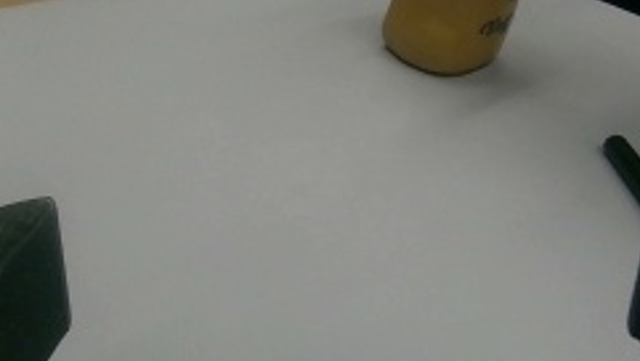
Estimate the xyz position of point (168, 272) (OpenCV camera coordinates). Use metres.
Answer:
(-0.056, 0.034, 0.210)

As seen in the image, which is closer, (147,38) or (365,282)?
(365,282)

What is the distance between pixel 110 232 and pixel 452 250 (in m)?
0.140

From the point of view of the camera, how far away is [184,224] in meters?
0.231

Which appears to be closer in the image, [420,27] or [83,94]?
[83,94]

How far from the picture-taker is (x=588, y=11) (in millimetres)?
506

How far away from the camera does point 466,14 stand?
1.121ft

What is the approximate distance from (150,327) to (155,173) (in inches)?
3.31

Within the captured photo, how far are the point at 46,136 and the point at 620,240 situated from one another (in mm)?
267

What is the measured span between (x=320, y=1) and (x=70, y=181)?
26.5 centimetres

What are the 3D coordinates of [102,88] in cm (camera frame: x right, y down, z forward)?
(-11.6, -4.9, 30.1)

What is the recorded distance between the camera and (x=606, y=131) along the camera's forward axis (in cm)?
34.4

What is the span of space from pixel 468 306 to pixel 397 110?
0.139 metres

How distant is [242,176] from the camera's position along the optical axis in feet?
0.858

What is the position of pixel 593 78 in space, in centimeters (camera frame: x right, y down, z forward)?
(18.4, -6.9, 39.9)

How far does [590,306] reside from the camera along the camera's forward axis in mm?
231

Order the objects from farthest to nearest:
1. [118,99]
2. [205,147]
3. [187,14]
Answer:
[187,14]
[118,99]
[205,147]

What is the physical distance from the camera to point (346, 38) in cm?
39.5

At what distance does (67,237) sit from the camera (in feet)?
0.705

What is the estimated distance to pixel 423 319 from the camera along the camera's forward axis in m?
0.212

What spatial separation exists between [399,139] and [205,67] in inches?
4.76

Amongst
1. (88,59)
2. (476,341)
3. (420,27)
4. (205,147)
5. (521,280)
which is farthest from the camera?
(420,27)

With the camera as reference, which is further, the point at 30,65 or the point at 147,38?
the point at 147,38
